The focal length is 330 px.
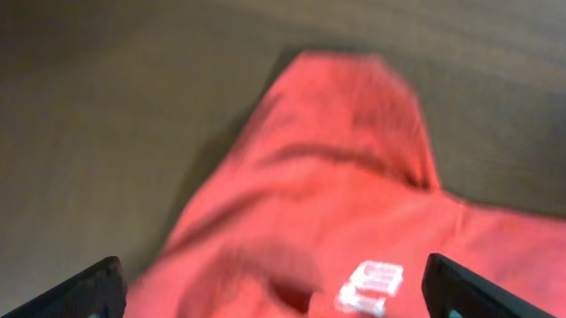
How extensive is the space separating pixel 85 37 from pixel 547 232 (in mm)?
466

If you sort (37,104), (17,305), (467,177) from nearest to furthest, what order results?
(17,305)
(37,104)
(467,177)

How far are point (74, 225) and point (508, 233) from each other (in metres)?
0.384

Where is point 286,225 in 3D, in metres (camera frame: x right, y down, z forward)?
(0.003, 0.056, 0.271)

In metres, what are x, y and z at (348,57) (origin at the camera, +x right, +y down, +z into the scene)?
(0.063, -0.097, 0.310)

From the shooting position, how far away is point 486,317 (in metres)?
0.069

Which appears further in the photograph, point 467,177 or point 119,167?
point 467,177

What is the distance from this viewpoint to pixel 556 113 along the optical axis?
0.354 meters

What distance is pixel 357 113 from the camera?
0.302m

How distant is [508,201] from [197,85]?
0.318 meters

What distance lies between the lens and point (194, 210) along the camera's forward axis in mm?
257

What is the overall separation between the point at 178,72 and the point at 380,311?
0.875 feet

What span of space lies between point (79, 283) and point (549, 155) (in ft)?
1.395

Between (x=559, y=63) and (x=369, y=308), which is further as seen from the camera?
(x=559, y=63)

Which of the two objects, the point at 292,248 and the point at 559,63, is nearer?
the point at 292,248

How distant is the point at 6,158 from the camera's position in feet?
0.771

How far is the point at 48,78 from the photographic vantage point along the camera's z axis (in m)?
0.250

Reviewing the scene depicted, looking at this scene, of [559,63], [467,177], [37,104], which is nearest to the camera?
[37,104]

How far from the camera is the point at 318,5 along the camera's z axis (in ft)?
1.023

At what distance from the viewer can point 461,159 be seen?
1.045ft

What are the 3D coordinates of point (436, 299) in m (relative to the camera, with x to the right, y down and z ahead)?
(0.042, 0.039, 0.089)

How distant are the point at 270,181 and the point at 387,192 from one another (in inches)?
4.28

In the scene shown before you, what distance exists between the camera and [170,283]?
24.4 cm
